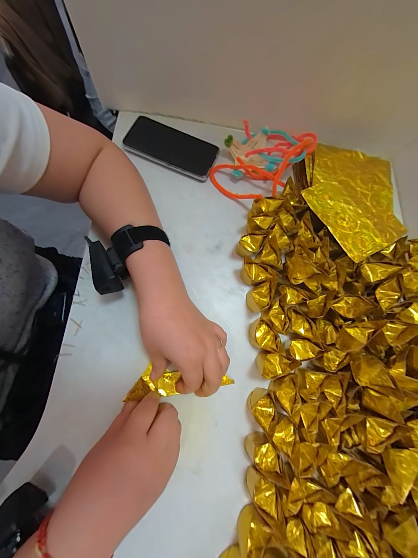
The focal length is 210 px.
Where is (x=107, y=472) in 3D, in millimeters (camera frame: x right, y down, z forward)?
(-94, 179, 193)

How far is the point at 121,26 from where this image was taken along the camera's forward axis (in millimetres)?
242

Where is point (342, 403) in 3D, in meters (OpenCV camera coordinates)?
(0.179, 0.167, 0.280)

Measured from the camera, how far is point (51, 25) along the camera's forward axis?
606mm

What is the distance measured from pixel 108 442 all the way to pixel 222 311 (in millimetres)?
204

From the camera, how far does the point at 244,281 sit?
0.332m

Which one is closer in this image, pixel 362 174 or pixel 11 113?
pixel 11 113

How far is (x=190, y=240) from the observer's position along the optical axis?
35.1 centimetres

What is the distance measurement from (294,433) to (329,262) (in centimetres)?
25.3

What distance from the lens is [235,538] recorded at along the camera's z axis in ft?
0.825

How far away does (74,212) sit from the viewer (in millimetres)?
1027

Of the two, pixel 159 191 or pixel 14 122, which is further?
pixel 159 191

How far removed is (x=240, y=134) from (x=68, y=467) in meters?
0.599

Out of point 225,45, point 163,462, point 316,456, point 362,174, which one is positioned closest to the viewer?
point 225,45

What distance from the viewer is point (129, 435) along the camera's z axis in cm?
21.1

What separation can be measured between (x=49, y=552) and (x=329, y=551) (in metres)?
0.296

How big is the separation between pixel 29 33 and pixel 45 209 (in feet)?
2.000

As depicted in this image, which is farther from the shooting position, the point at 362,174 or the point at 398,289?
the point at 362,174

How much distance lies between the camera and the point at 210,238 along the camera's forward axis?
1.155ft

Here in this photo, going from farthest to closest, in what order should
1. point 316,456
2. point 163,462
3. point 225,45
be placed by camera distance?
point 316,456
point 163,462
point 225,45

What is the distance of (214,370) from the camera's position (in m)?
0.252

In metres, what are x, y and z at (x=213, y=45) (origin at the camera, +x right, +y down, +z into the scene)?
(0.004, -0.204, 0.182)

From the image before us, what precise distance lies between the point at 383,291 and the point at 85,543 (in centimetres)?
43.7
